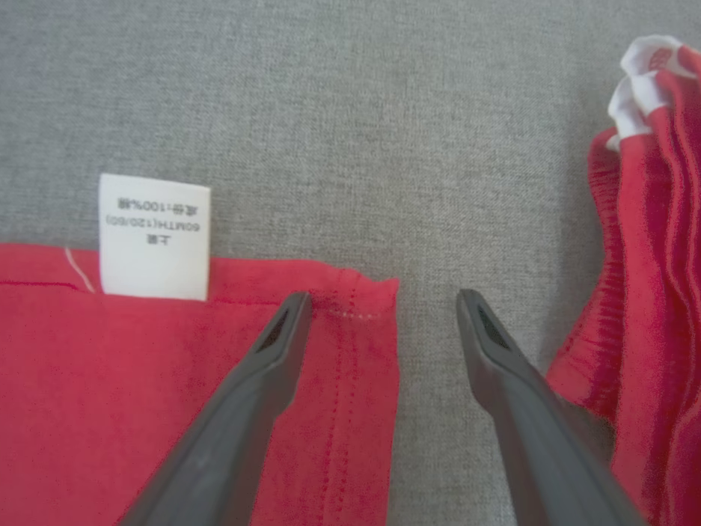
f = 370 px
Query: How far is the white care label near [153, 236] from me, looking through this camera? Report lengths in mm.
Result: 102 millimetres from the camera.
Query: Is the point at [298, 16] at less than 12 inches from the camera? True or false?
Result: true
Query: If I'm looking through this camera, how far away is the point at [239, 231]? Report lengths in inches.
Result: Roughly 4.7 inches.
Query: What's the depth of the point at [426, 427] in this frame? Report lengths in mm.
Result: The depth is 106 millimetres.
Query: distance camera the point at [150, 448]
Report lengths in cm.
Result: Somewhere near 10.7 centimetres.
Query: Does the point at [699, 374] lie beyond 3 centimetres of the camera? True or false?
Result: true
